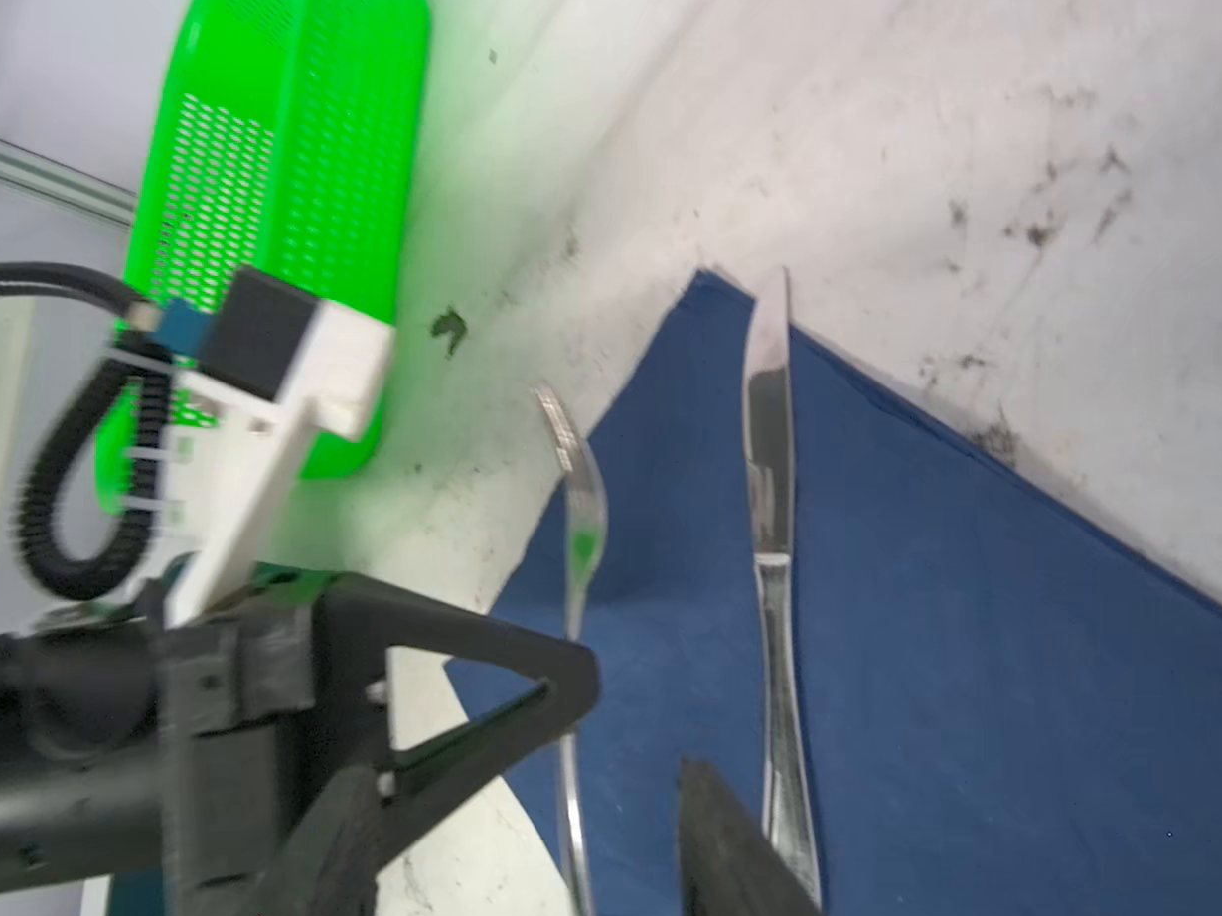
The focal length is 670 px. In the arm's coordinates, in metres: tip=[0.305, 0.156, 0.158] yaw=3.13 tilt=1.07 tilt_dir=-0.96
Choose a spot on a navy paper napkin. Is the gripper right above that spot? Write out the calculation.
Navy paper napkin: pixel (1100, 780)
Where the gripper would land: (873, 730)
Offset right in the picture ~ 0.047 m
Offset up in the picture ~ -0.007 m
Picture right, in the arm's axes = (cos(yaw), sin(yaw)) = (cos(3.13), sin(3.13)) = (-1.000, 0.012)
Picture up, in the arm's axes = (-sin(yaw), cos(yaw)) = (-0.012, -1.000)
Move = offset right * picture right + offset up * picture up = 0.047 * (-1.000, 0.012) + (-0.007) * (-0.012, -1.000) = (-0.047, 0.008) m
Goal = tip + move = (0.305, 0.156) + (-0.047, 0.008) = (0.258, 0.164) m
Length of the move = sqrt((-0.047)**2 + 0.008**2) = 0.048 m
Lined up (within 0.02 m)? 0.048 >= 0.02, so no
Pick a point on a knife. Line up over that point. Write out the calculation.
Knife: pixel (769, 350)
Where the gripper would land: (873, 730)
Offset right in the picture ~ -0.014 m
Offset up in the picture ~ 0.111 m
Picture right, in the arm's axes = (cos(yaw), sin(yaw)) = (cos(3.13), sin(3.13)) = (-1.000, 0.012)
Picture up, in the arm's axes = (-sin(yaw), cos(yaw)) = (-0.012, -1.000)
Move = offset right * picture right + offset up * picture up = -0.014 * (-1.000, 0.012) + 0.111 * (-0.012, -1.000) = (0.013, -0.111) m
Goal = tip + move = (0.305, 0.156) + (0.013, -0.111) = (0.318, 0.045) m
Length of the move = sqrt(0.013**2 + (-0.111)**2) = 0.112 m
Already lined up (within 0.02 m)? 0.112 >= 0.02, so no
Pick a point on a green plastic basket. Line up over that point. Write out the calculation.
Green plastic basket: pixel (292, 89)
Where the gripper would land: (873, 730)
Offset right in the picture ~ -0.186 m
Offset up in the picture ~ 0.266 m
Picture right, in the arm's axes = (cos(yaw), sin(yaw)) = (cos(3.13), sin(3.13)) = (-1.000, 0.012)
Picture up, in the arm's axes = (-sin(yaw), cos(yaw)) = (-0.012, -1.000)
Move = offset right * picture right + offset up * picture up = -0.186 * (-1.000, 0.012) + 0.266 * (-0.012, -1.000) = (0.183, -0.268) m
Goal = tip + move = (0.305, 0.156) + (0.183, -0.268) = (0.488, -0.112) m
Length of the move = sqrt(0.183**2 + (-0.268)**2) = 0.325 m
Already lined up (within 0.02 m)? 0.325 >= 0.02, so no
